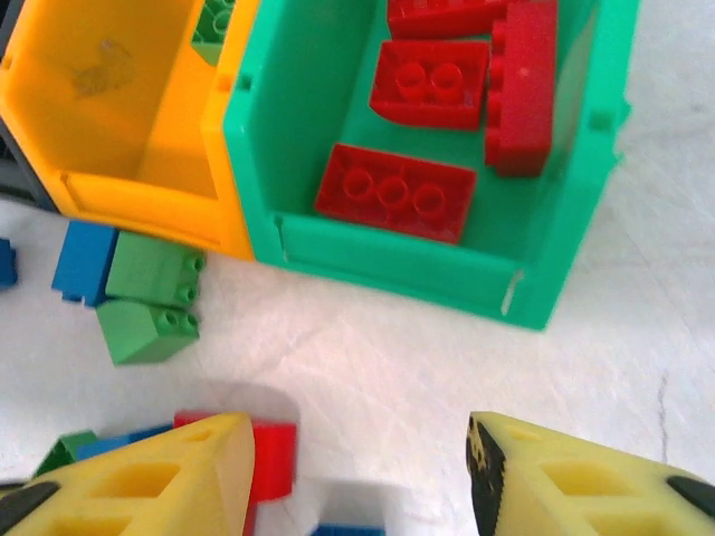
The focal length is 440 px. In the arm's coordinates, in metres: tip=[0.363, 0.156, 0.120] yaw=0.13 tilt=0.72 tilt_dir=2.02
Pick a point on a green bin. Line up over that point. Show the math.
Green bin: pixel (391, 275)
Spot straight below the gripper: (424, 398)
Error right in the image ~ -0.005 m
Error up in the image ~ 0.048 m
Image right, in the arm's axes = (cos(yaw), sin(yaw)) = (cos(0.13), sin(0.13)) = (0.992, 0.130)
Image up, in the arm's axes = (-sin(yaw), cos(yaw)) = (-0.130, 0.992)
Move = error right * image right + error up * image up = -0.005 * (0.992, 0.130) + 0.048 * (-0.130, 0.992) = (-0.011, 0.047) m
Target = tip + move = (0.363, 0.156) + (-0.011, 0.047) = (0.352, 0.203) m
Distance to move = sqrt((-0.011)**2 + 0.047**2) = 0.048 m
Lined up before moving (within 0.02 m)? 0.048 >= 0.02, so no
